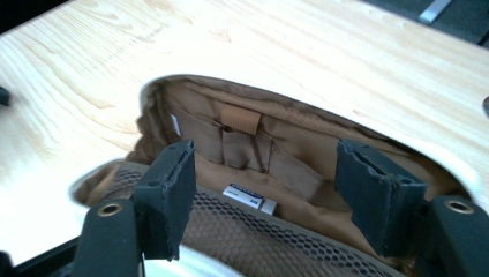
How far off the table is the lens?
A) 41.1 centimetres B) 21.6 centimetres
B
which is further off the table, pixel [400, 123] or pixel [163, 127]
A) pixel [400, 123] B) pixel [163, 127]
B
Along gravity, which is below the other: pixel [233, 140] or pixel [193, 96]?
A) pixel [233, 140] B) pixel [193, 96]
A
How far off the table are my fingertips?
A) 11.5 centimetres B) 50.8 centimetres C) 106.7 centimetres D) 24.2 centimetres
A
